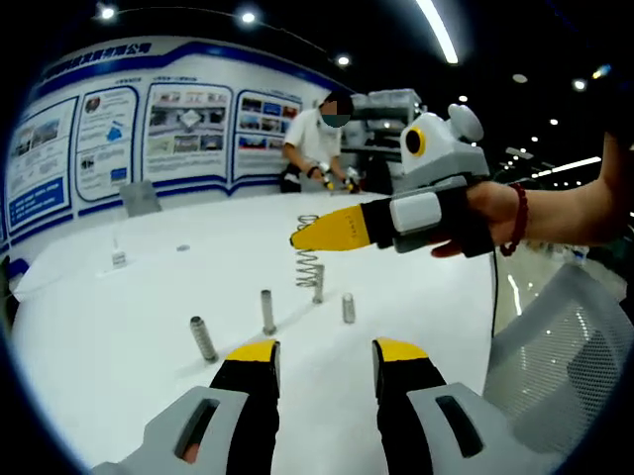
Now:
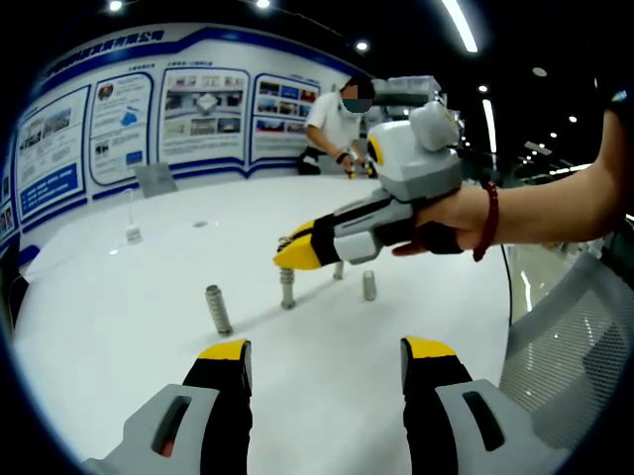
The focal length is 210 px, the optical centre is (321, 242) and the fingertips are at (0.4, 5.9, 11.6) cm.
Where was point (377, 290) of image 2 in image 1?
[356, 313]
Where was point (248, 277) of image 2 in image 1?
[230, 304]
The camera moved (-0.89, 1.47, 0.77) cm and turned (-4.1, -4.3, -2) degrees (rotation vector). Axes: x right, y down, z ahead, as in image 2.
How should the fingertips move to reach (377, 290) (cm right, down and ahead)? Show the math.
In image 1: (356, 313)
Lens distortion: small
With the camera's turn undone = (356, 313) rotated by (4.1, 4.3, 2) degrees = (369, 299)
Shift in y = 299 - 290 = 9 px, too small to triangulate
Depth: about 27.3 cm
Right of the camera: about 7.5 cm
Down from the camera: about 6.6 cm
From the fingertips = (right, down, depth) - fingertips = (7.5, 6.6, 27.3) - (0.4, 5.9, 11.6) = (7.1, 0.7, 15.7) cm
Would the fingertips close on that exact spot? no
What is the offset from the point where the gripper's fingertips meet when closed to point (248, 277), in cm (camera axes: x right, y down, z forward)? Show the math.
In image 1: (230, 304)
Lens distortion: small
With the camera's turn undone = (230, 304) rotated by (4.1, 4.3, 2) degrees = (248, 284)
Shift in y = 284 - 277 = 7 px, too small to triangulate
Depth: about 28.0 cm
Right of the camera: about -10.4 cm
Down from the camera: about 5.0 cm
From the fingertips = (right, down, depth) - fingertips = (-10.4, 5.0, 28.0) - (0.4, 5.9, 11.6) = (-10.8, -0.9, 16.4) cm
Would the fingertips close on that exact spot? no
